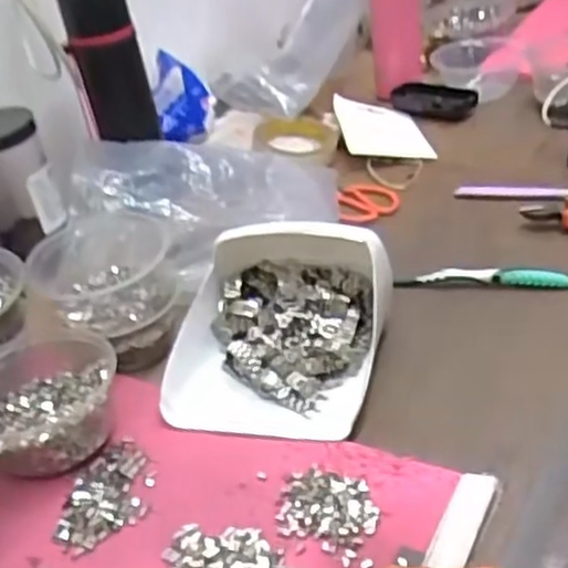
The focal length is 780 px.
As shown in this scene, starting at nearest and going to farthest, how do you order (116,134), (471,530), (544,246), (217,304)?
(471,530) → (217,304) → (544,246) → (116,134)

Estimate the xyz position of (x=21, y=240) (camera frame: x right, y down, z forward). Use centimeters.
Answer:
(-27.3, -4.5, 81.9)

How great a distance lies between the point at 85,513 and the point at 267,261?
0.26 meters

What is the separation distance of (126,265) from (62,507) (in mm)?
241

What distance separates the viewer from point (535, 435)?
1.668 ft

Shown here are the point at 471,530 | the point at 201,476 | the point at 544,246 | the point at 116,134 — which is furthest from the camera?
the point at 116,134

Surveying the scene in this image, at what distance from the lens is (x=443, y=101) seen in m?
0.98

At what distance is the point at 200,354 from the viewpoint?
1.983 ft

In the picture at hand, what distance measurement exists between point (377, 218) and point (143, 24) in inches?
32.98

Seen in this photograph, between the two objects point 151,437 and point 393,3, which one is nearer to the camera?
point 151,437

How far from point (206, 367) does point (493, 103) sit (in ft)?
1.94

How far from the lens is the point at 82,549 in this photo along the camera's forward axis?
475mm

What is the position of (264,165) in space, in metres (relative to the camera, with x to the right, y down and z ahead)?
(-0.020, -0.123, 0.820)

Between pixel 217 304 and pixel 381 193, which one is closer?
pixel 217 304

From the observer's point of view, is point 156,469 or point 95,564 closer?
point 95,564

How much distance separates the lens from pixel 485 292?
0.66 m

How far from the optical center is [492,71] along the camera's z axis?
3.380 ft

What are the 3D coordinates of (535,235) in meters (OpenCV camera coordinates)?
(0.232, -0.044, 0.717)

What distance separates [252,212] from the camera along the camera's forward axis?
2.493 ft

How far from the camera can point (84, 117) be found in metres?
0.78

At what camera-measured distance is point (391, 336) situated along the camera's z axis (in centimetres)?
61.6

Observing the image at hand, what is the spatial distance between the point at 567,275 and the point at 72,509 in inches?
16.61

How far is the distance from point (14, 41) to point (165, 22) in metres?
0.73
